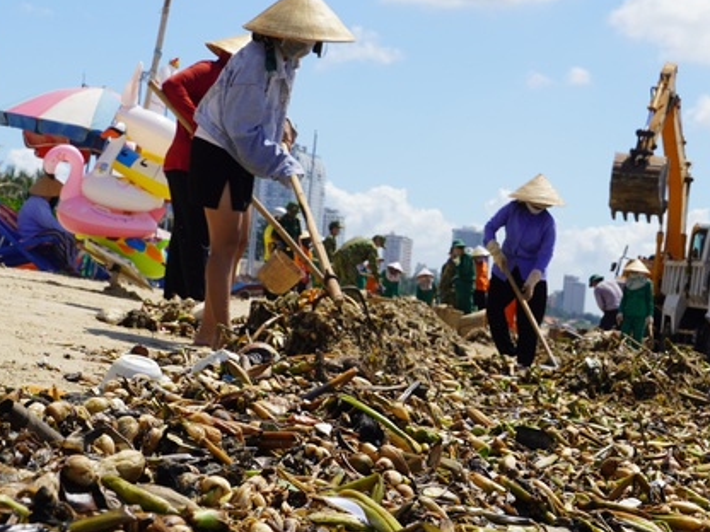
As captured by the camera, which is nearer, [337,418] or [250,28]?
[337,418]

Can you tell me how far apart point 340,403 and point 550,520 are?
851 mm

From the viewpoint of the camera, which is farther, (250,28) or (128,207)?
(128,207)

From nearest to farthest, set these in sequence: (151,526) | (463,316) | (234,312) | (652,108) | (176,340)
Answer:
(151,526) < (176,340) < (234,312) < (463,316) < (652,108)

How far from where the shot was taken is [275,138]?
700 centimetres

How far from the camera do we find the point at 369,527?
297 centimetres

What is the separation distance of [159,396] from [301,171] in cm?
318

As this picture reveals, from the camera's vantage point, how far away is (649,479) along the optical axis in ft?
14.7

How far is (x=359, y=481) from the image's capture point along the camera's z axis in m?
3.34

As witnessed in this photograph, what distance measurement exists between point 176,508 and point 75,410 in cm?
84

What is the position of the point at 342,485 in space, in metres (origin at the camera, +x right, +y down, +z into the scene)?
(-0.03, 0.58, 3.37)

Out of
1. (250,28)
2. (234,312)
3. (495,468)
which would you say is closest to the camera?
(495,468)

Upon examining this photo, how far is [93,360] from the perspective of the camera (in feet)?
19.7

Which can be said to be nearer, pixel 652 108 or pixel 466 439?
pixel 466 439

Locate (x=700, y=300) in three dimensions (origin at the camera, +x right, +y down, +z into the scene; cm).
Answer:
(560, 57, 2047)

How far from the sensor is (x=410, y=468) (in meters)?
3.79

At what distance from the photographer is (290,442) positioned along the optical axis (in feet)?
12.1

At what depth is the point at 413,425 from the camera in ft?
14.5

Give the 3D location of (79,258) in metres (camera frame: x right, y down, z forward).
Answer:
(-4.18, -0.12, 19.76)

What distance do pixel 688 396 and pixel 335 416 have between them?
3.96m

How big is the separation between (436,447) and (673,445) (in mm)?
1908

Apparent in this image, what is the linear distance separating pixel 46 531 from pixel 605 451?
2.78 metres

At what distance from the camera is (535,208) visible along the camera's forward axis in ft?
31.5
